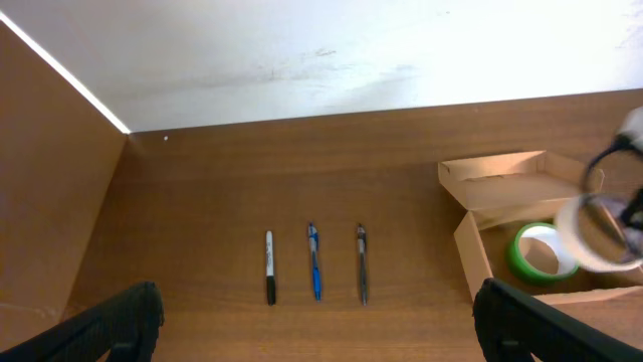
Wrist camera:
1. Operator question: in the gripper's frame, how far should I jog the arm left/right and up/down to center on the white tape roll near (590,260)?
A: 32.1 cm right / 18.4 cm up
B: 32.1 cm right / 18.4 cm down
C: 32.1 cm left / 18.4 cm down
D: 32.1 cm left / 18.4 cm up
B: 32.1 cm right / 18.4 cm down
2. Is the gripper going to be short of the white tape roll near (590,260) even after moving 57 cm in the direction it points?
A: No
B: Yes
A: No
